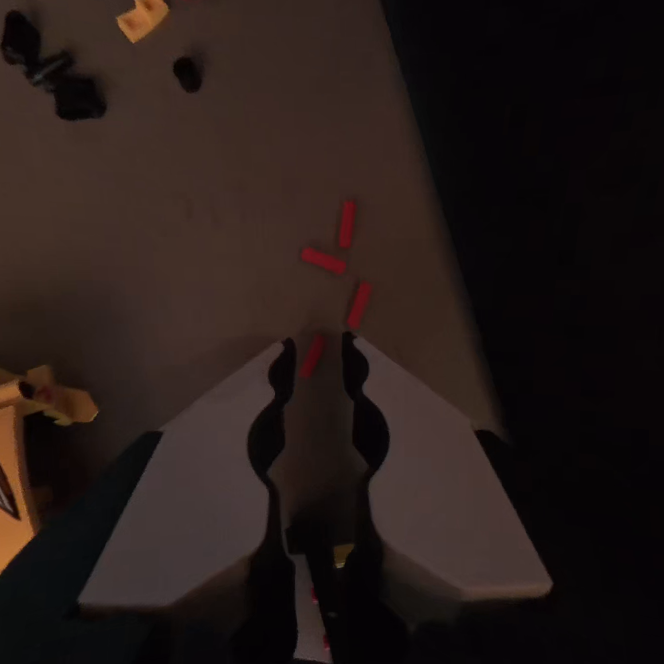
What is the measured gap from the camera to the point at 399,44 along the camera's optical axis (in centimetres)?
16.6

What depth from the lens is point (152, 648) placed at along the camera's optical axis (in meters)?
0.054

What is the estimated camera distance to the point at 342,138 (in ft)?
0.555

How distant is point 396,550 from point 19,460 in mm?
102

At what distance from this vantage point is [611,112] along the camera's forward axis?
144mm

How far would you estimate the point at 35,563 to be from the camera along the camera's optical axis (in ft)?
0.209

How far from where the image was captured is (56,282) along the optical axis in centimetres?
16.5

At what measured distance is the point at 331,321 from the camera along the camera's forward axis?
0.163 m

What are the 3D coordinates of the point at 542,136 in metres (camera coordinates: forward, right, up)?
(0.146, 0.062, 0.056)

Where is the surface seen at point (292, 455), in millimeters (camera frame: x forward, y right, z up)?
(158, -14, -45)

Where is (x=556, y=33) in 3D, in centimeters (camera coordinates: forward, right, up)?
(14.7, 6.5, 8.5)

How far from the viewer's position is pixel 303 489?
0.515 feet

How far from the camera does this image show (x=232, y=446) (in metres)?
0.088
